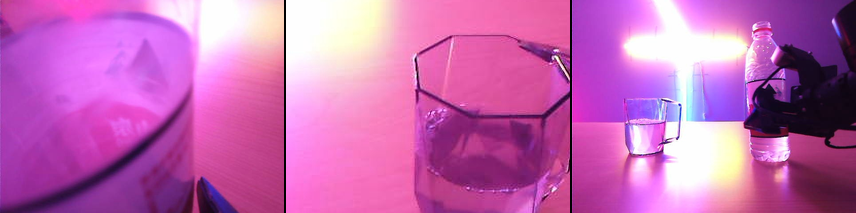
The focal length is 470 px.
Operator: What's the depth of the mug at (491,140) in this frame? (in mm)
Robot: 208 mm
Operator: If I drew a straight line from the mug at (491,140) to the surface at (533,175), how long would it be? (in mm)
Robot: 35 mm
Operator: Does the surface at (479,55) lie beyond 200 mm of the camera? Write 1 for yes and 0 for no.
Robot: 1
